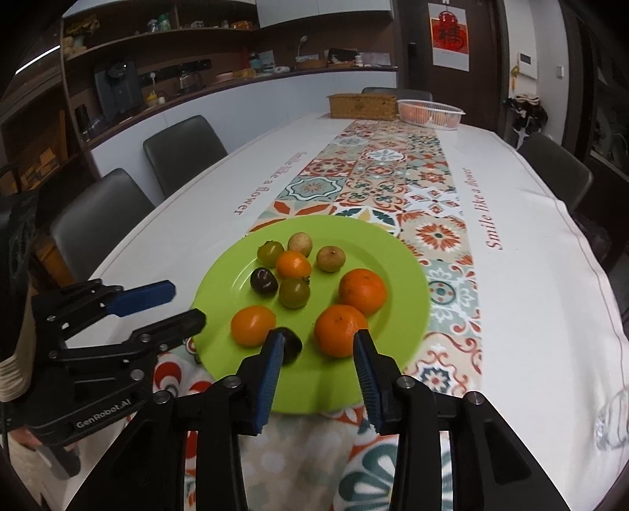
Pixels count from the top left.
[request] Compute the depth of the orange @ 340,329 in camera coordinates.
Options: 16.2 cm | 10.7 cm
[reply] 16.2 cm
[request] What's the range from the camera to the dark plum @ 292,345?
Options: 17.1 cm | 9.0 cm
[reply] 17.1 cm
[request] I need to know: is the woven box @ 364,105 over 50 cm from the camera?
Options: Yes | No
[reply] Yes
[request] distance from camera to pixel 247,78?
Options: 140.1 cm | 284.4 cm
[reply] 140.1 cm
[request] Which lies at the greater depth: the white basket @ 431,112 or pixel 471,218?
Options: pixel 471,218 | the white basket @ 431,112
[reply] the white basket @ 431,112
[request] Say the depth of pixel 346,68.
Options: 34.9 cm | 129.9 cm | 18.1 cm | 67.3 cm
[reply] 129.9 cm
